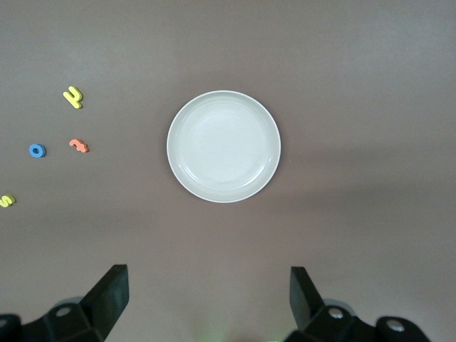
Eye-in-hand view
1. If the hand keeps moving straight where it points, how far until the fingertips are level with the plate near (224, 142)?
0.34 metres
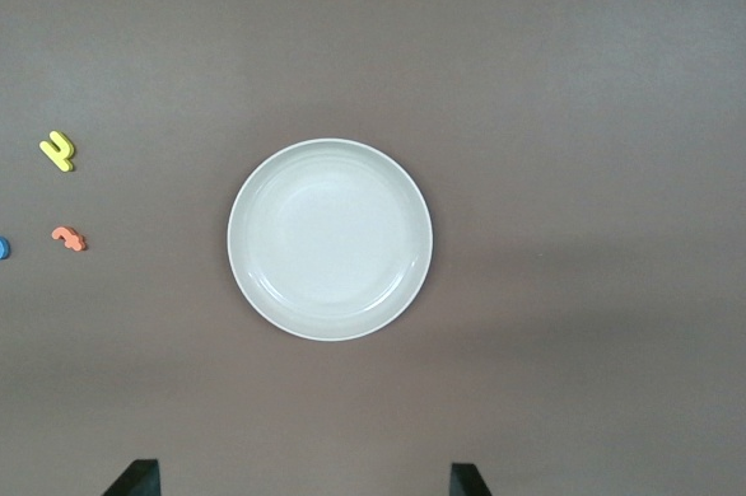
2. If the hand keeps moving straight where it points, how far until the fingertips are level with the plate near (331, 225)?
0.34 metres
